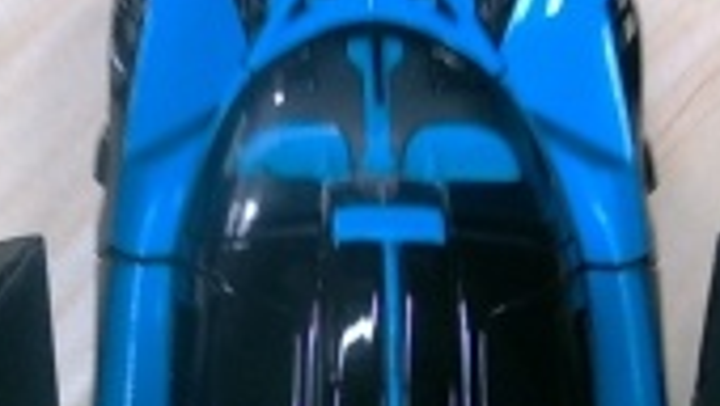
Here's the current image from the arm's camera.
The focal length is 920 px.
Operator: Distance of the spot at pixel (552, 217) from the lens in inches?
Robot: Roughly 4 inches from the viewpoint.
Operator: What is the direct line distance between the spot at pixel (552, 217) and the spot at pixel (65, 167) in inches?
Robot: Around 3 inches.
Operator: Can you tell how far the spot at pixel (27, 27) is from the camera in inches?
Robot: Maybe 6 inches.
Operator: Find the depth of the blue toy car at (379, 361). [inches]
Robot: Around 3 inches.
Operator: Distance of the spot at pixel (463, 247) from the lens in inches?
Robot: Its depth is about 3 inches.
